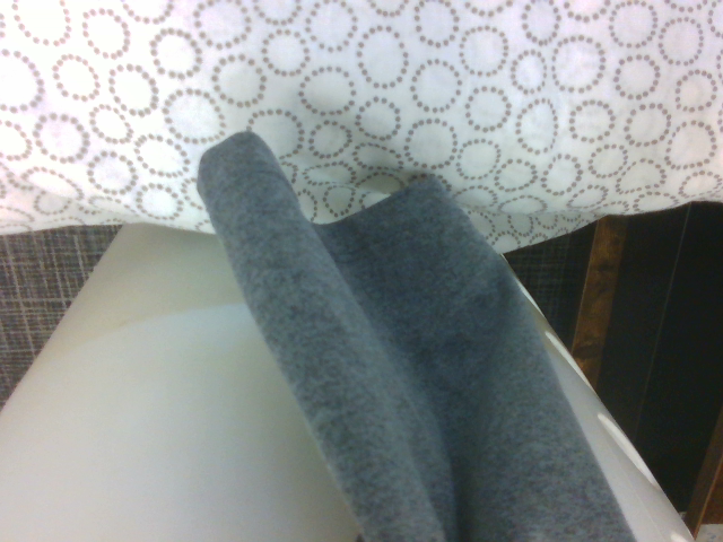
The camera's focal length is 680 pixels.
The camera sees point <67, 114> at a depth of 8.1 in.
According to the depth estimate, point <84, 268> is 28.2 in from the camera.
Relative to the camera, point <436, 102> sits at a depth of 8.2 in.
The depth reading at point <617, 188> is 9.0 in.
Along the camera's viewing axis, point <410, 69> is 8.0 in out.
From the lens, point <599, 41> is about 8.2 in away.
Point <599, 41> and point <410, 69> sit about 2.3 in from each other.
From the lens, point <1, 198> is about 8.8 in away.
